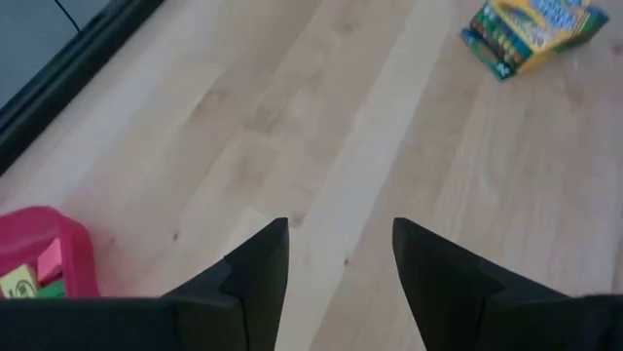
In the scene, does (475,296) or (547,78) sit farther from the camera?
(547,78)

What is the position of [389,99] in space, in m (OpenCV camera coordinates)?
(0.073, -0.075, 0.301)

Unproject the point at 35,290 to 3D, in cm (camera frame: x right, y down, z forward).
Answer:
(-20.4, 8.2, 22.9)

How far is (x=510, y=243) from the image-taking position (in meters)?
0.250

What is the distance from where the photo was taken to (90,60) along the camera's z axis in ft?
1.001

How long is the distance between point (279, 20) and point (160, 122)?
6.51 inches

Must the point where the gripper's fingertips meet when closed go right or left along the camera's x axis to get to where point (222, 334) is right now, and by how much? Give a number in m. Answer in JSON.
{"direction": "left", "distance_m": 0.025}

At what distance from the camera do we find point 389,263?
24.4cm

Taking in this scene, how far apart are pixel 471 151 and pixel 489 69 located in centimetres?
9.8

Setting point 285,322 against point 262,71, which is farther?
point 262,71

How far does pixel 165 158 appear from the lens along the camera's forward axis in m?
0.278

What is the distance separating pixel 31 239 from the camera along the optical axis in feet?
0.786

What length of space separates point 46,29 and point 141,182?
172.9cm

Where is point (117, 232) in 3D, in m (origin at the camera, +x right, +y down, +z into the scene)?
(-0.160, 0.044, 0.254)

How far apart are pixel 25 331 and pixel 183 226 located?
23.2 centimetres

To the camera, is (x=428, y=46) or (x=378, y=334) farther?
(x=428, y=46)

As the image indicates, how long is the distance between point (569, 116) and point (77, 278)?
1.417 feet

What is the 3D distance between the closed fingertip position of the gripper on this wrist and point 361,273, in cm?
14.5

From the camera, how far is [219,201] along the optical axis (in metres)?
0.264

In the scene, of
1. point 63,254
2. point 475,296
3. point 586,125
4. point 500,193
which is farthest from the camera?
point 586,125

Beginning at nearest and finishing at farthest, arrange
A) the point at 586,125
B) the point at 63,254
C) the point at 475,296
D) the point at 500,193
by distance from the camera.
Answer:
1. the point at 475,296
2. the point at 63,254
3. the point at 500,193
4. the point at 586,125

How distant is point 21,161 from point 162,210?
141 mm

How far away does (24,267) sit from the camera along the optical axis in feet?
0.768

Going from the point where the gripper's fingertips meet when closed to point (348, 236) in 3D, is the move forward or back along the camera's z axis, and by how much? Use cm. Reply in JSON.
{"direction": "forward", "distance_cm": 14.3}

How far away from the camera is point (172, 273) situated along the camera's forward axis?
0.794ft

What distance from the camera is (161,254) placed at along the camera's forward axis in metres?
0.248

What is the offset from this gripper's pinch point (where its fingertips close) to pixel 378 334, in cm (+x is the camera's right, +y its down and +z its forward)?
(3.6, 9.3, 11.6)
